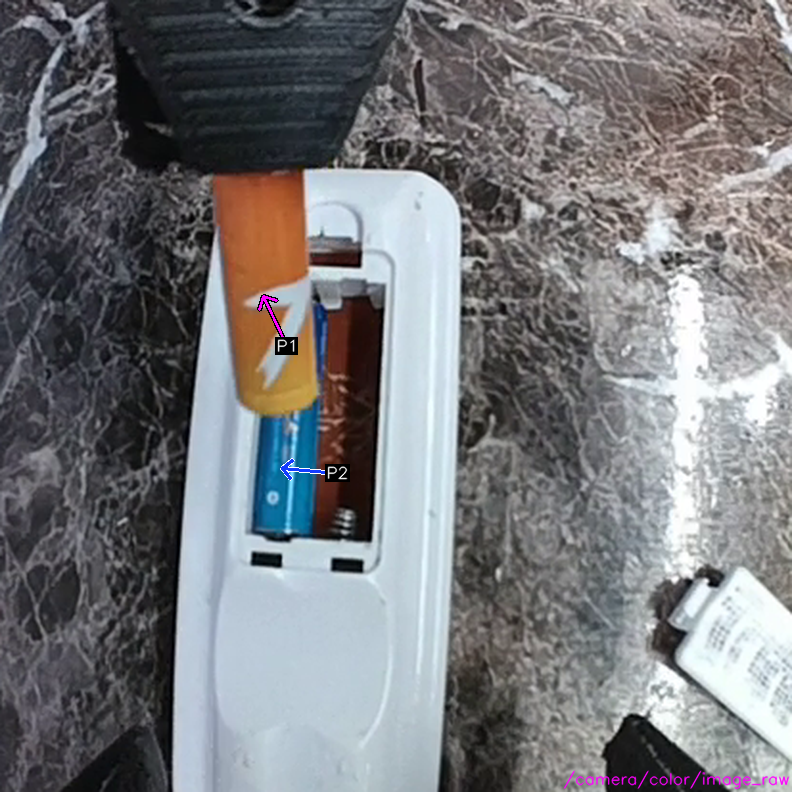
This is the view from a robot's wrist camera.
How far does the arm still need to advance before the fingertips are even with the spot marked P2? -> 3.6 cm.
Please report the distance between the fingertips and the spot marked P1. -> 7.2 cm.
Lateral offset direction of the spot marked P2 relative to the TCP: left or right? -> Left.
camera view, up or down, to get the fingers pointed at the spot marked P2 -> Up.
